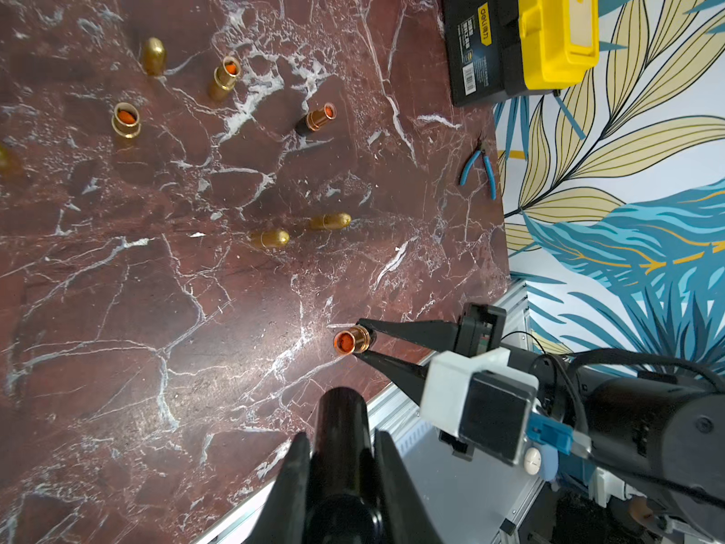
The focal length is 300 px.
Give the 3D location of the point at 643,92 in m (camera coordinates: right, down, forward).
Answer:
(0.472, -0.285, 0.549)

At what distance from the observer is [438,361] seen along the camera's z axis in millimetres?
155

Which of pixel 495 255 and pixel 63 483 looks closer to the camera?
pixel 63 483

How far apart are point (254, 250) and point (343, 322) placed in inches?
6.38

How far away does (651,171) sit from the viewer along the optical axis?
1.875ft

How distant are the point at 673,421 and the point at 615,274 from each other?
63.3 centimetres

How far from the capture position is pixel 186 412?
312 mm

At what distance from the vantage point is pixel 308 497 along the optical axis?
0.237ft

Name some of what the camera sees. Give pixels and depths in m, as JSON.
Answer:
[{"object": "black cap", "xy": [340, 415], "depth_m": 0.099}]

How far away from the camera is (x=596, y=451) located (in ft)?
0.631

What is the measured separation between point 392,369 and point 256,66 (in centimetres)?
34.1

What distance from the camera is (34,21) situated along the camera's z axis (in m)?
0.224

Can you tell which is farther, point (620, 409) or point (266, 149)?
point (266, 149)

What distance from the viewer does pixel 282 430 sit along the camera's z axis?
38.8cm

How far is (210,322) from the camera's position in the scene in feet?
1.057

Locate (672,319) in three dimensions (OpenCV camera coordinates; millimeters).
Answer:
(582, 84, 618)

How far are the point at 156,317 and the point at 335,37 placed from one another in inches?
15.56

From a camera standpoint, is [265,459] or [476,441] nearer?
[476,441]
